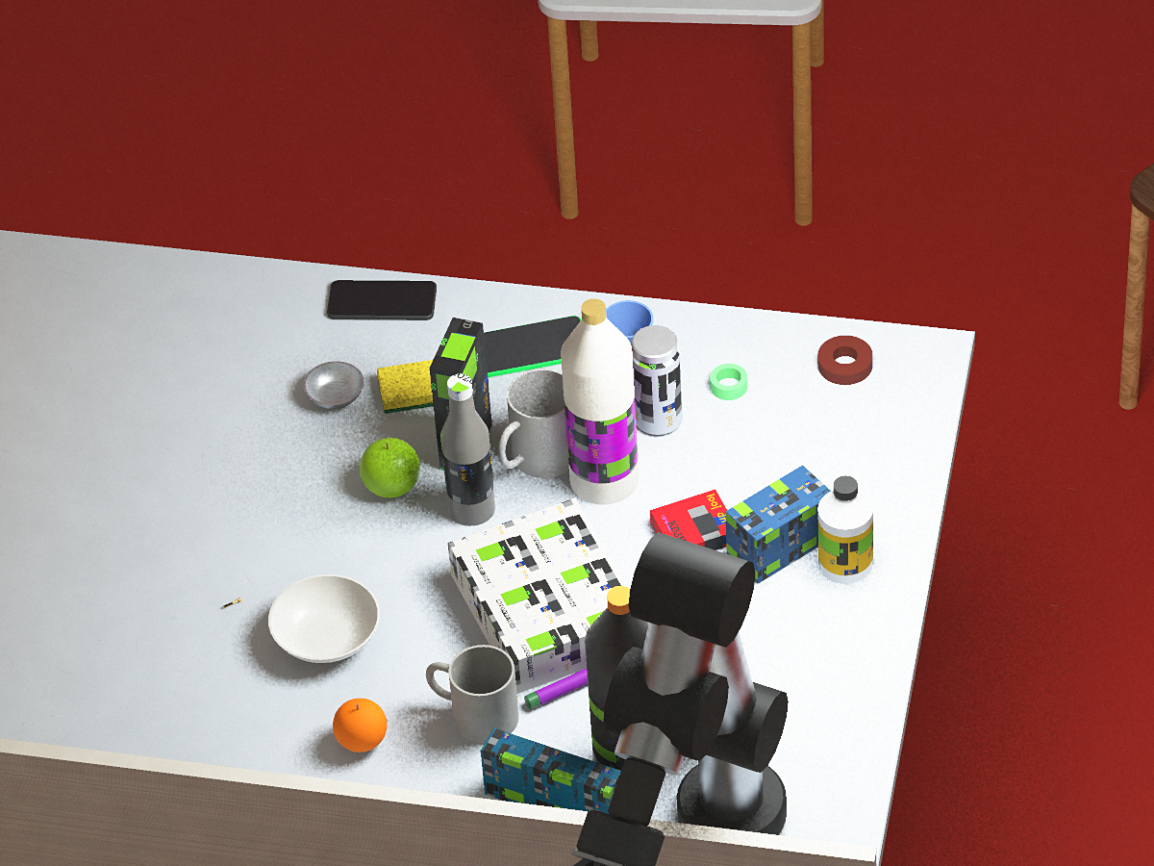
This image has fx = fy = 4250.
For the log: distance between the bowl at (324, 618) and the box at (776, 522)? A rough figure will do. About 0.6 m.
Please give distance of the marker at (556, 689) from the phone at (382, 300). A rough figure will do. Close to 0.7 m.
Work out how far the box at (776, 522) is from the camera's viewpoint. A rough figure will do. Looks like 5.2 m.
